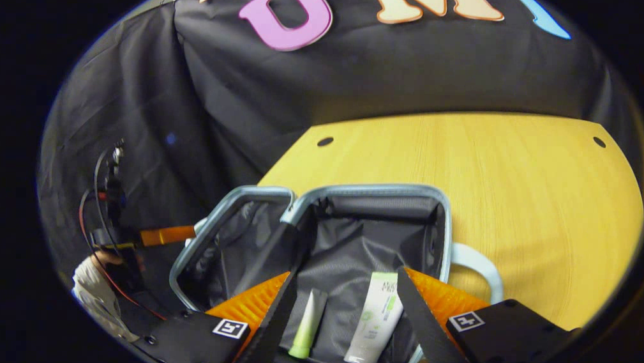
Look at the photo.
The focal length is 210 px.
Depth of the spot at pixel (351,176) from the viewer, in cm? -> Approx. 44.5 cm.
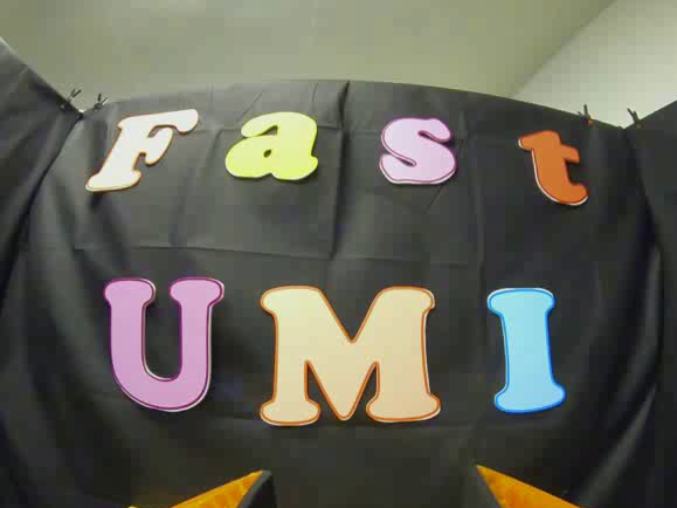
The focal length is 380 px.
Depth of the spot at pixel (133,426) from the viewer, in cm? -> Approx. 66.8 cm.
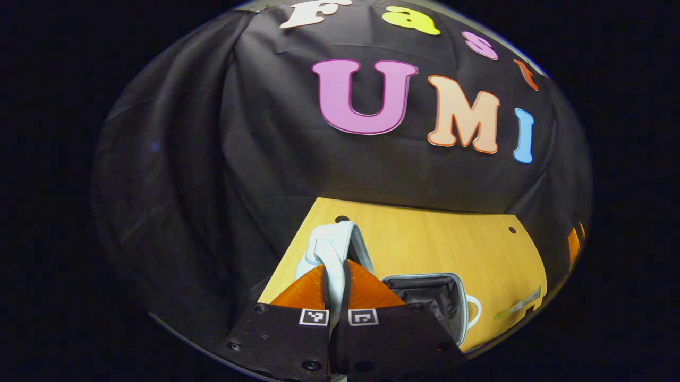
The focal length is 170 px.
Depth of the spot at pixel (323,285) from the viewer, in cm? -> Approx. 9.2 cm.
